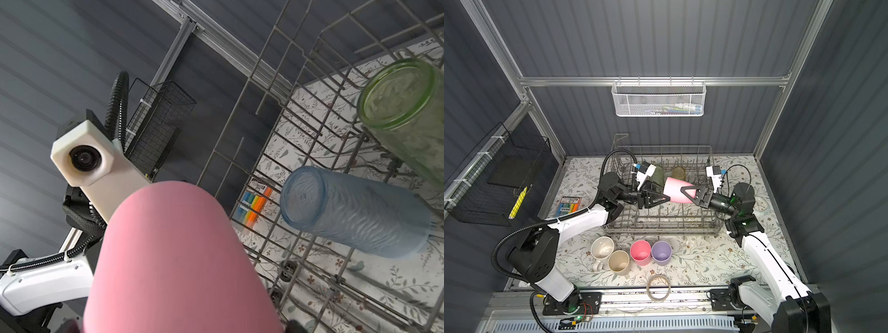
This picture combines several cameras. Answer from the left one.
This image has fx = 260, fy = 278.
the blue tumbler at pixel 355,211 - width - 7.3cm.
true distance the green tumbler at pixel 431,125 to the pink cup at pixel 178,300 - 26.0cm.
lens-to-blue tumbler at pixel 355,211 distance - 26.9cm.
